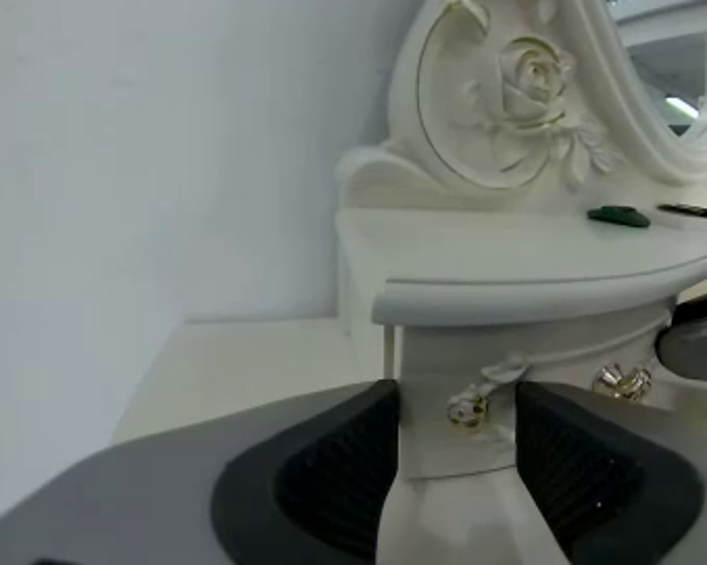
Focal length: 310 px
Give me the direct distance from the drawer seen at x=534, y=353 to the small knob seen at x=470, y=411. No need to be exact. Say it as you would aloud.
Three centimetres.

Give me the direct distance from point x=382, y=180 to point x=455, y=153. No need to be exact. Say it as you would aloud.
Five centimetres.

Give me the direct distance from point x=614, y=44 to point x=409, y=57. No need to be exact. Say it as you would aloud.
Eighteen centimetres.

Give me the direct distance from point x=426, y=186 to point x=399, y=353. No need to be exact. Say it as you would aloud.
Thirteen centimetres.

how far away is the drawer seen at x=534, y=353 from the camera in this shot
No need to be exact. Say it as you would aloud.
Nine centimetres.

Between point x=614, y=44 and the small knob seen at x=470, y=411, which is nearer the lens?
The small knob seen at x=470, y=411.

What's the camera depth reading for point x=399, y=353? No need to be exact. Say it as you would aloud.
Ten centimetres.

